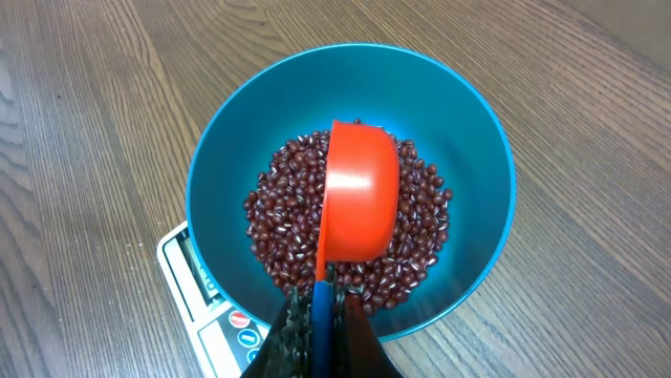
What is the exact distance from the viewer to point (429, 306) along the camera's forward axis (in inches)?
6.56

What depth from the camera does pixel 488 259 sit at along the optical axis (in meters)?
0.15

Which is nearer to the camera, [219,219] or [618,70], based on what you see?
[219,219]

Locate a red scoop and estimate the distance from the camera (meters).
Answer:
(361, 194), 0.125 meters

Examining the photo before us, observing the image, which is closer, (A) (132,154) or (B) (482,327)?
(B) (482,327)

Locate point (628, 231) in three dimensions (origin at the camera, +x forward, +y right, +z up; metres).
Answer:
(0.241, 0.211, -0.031)

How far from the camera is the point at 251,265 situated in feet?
0.64

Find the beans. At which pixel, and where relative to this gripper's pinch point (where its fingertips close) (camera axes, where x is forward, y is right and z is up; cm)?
(279, 214), offset (11.7, -3.3, 1.8)

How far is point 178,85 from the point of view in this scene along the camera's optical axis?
351 millimetres

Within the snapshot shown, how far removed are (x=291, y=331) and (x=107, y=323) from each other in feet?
0.87

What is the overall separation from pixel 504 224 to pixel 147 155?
1.007 ft

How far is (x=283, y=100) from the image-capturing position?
225 millimetres

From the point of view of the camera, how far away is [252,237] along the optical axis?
0.681 ft

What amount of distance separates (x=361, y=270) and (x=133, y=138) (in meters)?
0.27

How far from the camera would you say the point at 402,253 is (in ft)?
0.66

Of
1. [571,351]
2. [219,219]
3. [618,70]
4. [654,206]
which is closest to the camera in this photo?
[219,219]

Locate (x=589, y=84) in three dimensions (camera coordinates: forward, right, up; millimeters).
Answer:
(293, 223, 89)

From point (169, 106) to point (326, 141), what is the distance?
195mm

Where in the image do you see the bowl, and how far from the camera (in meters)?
[210, 158], 0.197 meters

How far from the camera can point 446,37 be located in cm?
33.3
